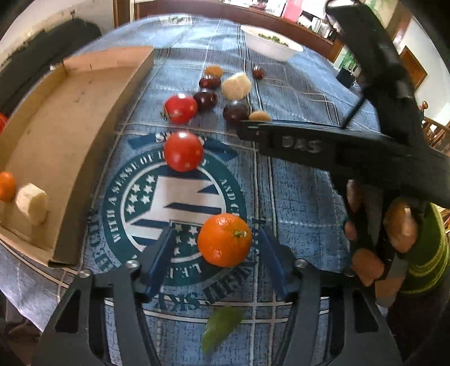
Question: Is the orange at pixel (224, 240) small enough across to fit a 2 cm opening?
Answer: No

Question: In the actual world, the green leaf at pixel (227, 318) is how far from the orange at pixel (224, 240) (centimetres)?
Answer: Around 6.1 cm

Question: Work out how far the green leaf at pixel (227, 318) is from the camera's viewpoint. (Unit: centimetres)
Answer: Around 9.5 cm

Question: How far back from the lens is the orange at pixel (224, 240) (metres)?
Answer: Around 0.100 m

